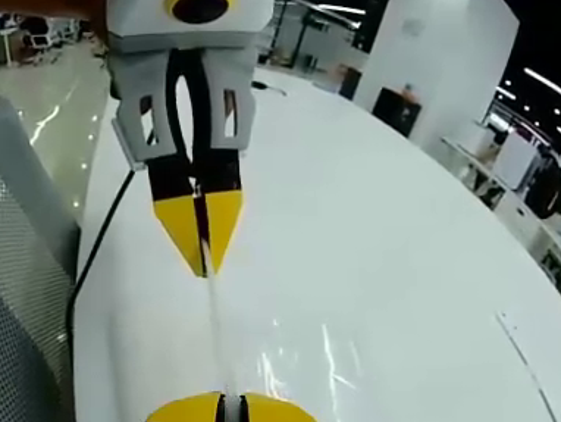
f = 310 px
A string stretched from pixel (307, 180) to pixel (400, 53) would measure 2.6 metres.
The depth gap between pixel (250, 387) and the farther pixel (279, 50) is 5.1 metres.
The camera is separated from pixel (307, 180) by 0.5 metres.
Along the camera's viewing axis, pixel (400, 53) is 2.4 metres out.
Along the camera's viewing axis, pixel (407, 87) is 2.5 metres out.
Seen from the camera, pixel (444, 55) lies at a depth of 2.2 metres.
